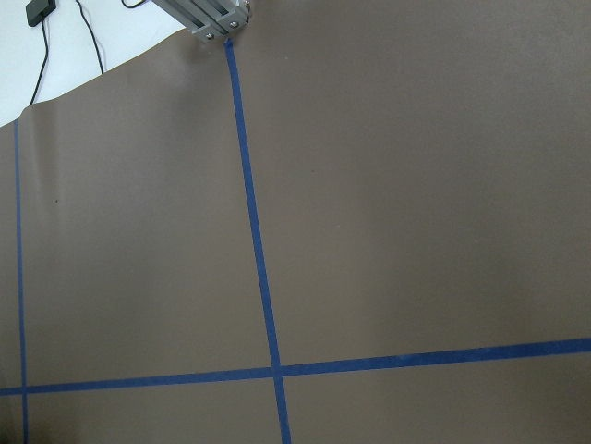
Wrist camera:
### Distance of pixel (433,350) relative to pixel (524,340)?
Options: 9.7 cm | 6.8 cm
6.8 cm

### Find the depth of pixel (433,350).
Options: 35.4 cm | 50.0 cm | 25.0 cm | 17.7 cm
35.4 cm

### What distance is pixel (543,341) from the camera at?
Options: 32.0 cm | 67.5 cm
32.0 cm

